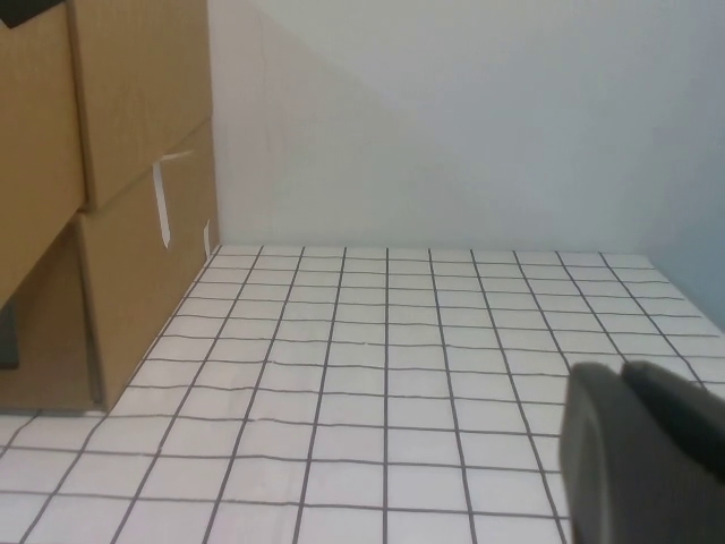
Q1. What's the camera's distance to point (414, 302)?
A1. About 65.3 cm.

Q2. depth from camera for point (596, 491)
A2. 6.9 cm from the camera.

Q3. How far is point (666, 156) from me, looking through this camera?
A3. It's roughly 74.3 cm from the lens.

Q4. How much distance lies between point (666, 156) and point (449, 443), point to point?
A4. Just about 46.9 cm.

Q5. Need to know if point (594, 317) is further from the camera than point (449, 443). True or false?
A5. true

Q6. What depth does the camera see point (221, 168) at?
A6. Its depth is about 77.3 cm.

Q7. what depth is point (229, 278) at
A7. About 70.6 cm from the camera.

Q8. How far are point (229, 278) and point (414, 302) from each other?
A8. It comes to 19.5 cm.

